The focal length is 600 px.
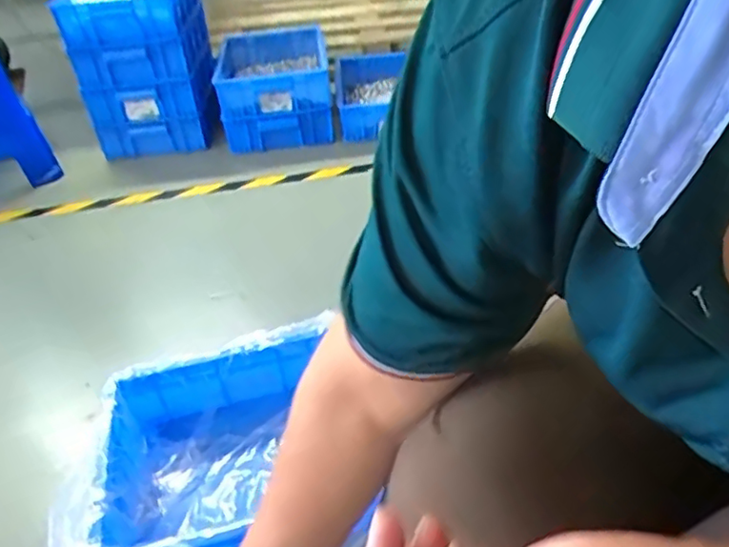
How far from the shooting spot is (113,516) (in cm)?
76.5

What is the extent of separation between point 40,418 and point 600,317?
1772 millimetres

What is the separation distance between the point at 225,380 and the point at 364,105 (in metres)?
1.00

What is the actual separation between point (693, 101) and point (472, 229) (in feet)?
0.32

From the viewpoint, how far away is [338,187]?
1.69 meters

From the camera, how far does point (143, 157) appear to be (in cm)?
185.2

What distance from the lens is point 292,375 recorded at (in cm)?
96.6

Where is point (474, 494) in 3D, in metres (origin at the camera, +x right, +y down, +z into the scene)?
(0.064, 0.129, 0.353)

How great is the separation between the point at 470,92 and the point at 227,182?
59.56 inches

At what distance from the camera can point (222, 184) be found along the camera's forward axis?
5.427 feet

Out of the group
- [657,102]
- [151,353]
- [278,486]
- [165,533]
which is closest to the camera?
[657,102]

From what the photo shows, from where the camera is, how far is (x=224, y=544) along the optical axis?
0.70m

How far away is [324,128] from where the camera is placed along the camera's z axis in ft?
5.26

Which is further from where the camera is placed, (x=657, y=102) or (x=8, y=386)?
(x=8, y=386)

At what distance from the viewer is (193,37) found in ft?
4.74

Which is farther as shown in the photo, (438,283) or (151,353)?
(151,353)

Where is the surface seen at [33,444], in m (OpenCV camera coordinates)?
(-0.900, 0.466, 1.642)

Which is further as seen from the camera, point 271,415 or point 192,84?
point 192,84

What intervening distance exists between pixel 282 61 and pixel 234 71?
17.7 cm

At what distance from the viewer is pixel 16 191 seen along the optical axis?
5.862ft

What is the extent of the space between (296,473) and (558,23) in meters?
0.33

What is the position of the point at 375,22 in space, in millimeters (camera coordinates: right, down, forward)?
(39, -860, 2064)

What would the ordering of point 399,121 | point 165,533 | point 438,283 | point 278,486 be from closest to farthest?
point 399,121, point 438,283, point 278,486, point 165,533
